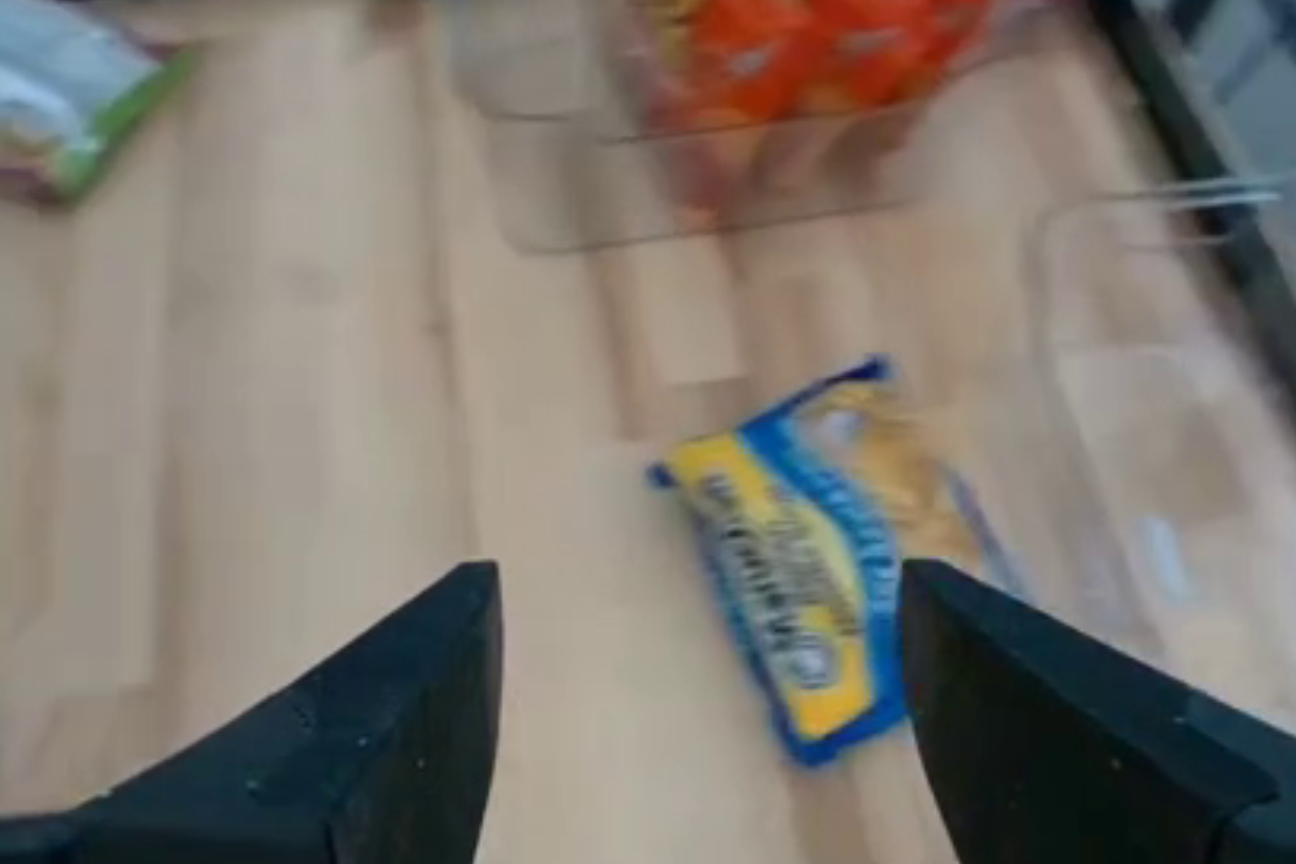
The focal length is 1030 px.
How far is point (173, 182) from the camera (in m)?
0.541
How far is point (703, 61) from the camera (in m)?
0.477
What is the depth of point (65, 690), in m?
0.421
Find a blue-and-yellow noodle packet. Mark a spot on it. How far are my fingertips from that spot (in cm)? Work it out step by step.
Where the fingertips would meet: pixel (716, 597), depth ≈ 10.9 cm
Blue-and-yellow noodle packet: pixel (817, 490), depth ≈ 42.4 cm
Forward = object depth − fingertip depth = 42.4 − 10.9 = 31.5 cm
Right of the fingertips ≈ 7.2 cm
Down from the fingertips ≈ 1.0 cm
Distance = √(forward² + right² + down²) = √(31.5² + 7.2² + 1.0²) = 32.3 cm
